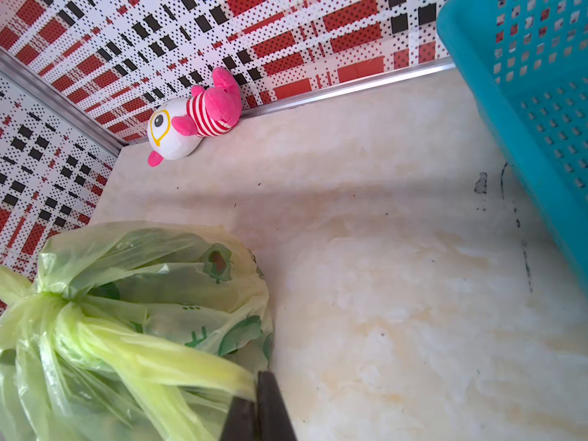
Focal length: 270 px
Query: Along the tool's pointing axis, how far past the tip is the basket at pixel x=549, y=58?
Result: About 24.4 centimetres
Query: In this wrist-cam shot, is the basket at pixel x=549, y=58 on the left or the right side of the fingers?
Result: Right
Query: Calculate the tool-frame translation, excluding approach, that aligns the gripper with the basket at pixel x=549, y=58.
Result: Right by 27.8 centimetres and up by 11.7 centimetres
